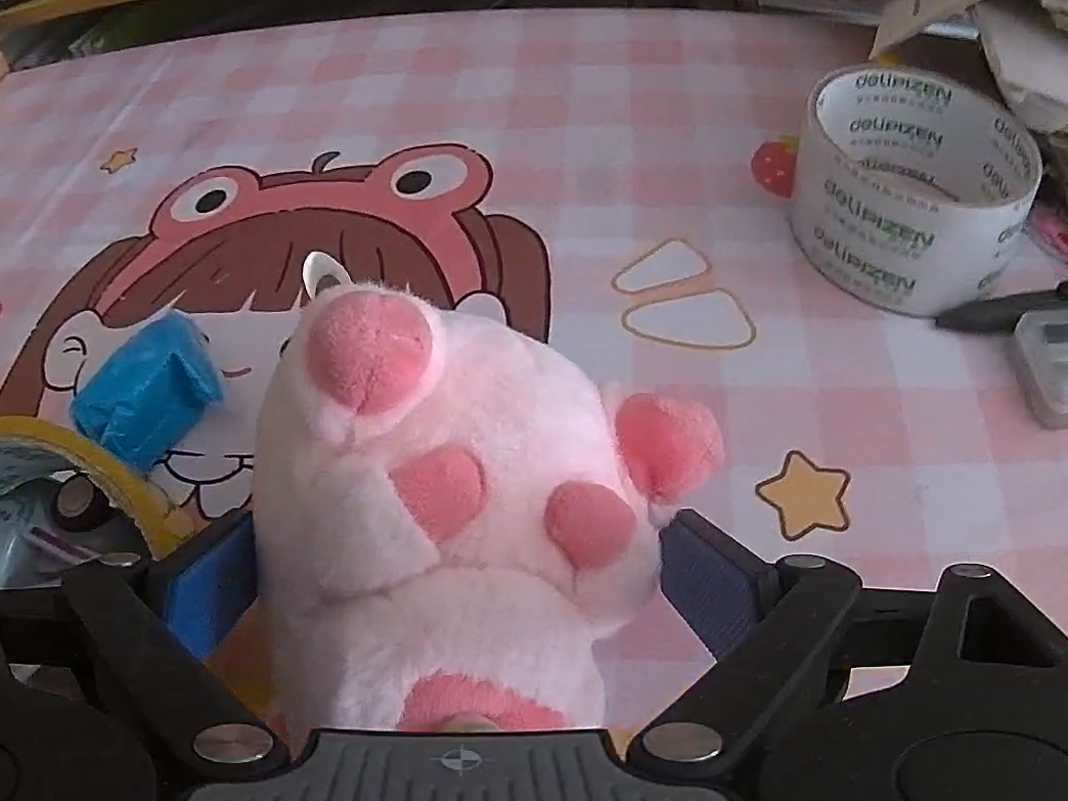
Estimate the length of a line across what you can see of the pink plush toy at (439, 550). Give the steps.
Physical span ~ 6.1 cm
Edge pixels: (253, 475), (621, 625)
Span in pixels = sqrt((621 - 253)**2 + (625 - 475)**2) = 397 px
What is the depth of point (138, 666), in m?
0.065
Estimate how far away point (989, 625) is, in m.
0.068
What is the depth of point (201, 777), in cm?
5.2
